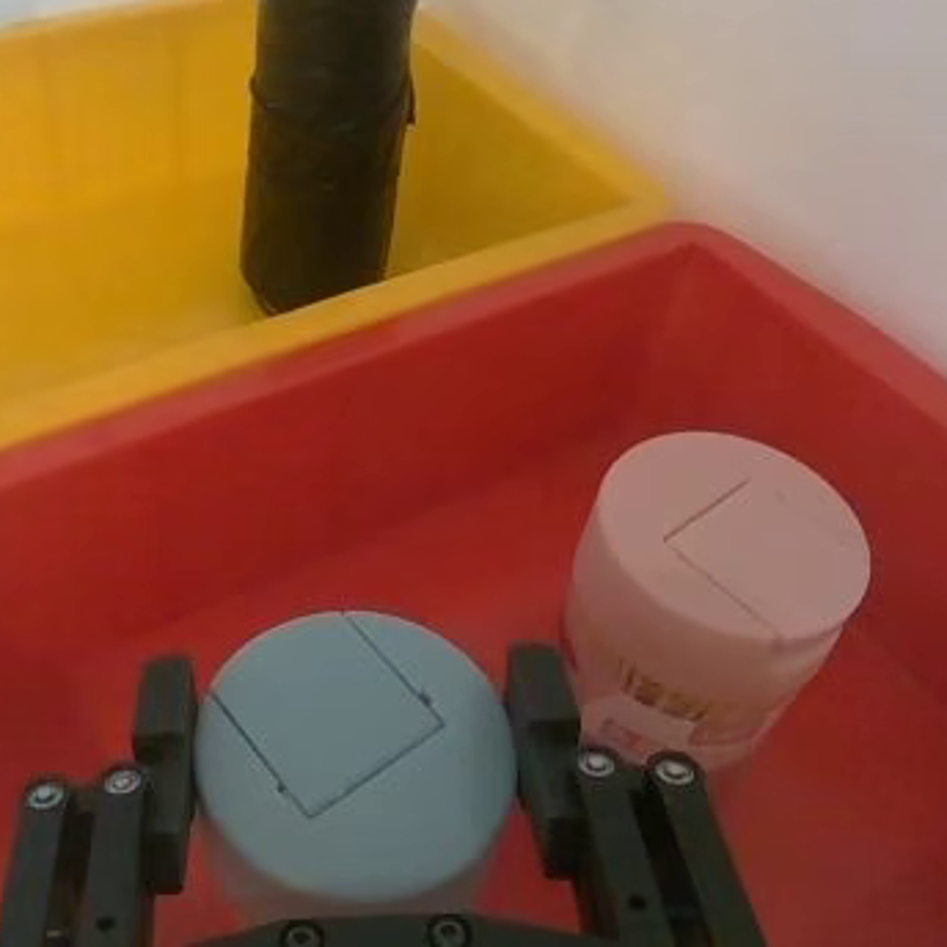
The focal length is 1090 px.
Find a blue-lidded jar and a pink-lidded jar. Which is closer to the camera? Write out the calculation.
Blue-lidded jar: pixel (350, 750), depth ≈ 16.0 cm
Pink-lidded jar: pixel (717, 584), depth ≈ 18.2 cm
Compare the depths: 16.0 < 18.2
Answer: blue-lidded jar
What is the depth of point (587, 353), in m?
0.28
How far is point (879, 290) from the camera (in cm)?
27.2
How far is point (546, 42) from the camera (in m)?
0.35
